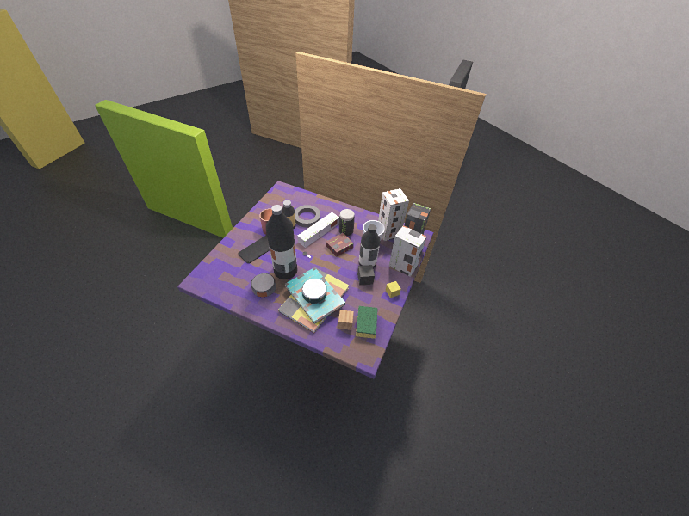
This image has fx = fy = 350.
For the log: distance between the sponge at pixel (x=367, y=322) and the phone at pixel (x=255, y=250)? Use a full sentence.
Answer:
The distance of the sponge at pixel (x=367, y=322) from the phone at pixel (x=255, y=250) is about 0.53 m.
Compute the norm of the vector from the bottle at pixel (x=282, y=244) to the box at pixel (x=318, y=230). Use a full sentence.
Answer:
The direct distance between the bottle at pixel (x=282, y=244) and the box at pixel (x=318, y=230) works out to 0.29 m.
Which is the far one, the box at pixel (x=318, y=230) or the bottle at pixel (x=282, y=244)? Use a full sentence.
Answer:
Between the box at pixel (x=318, y=230) and the bottle at pixel (x=282, y=244), the more distant from the lens is the box.
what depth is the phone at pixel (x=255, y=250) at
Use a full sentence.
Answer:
The camera's distance to the phone at pixel (x=255, y=250) comes out to 1.37 m.
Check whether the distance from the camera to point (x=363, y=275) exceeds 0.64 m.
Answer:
Yes.
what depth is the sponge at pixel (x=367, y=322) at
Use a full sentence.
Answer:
The distance from the camera to the sponge at pixel (x=367, y=322) is 1.15 m.
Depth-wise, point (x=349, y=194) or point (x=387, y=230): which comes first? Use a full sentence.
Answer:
Comparing point (x=349, y=194) with point (x=387, y=230), the nearer to the camera is point (x=387, y=230).
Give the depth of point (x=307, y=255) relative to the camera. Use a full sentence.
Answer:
The picture puts point (x=307, y=255) at a depth of 1.37 m.
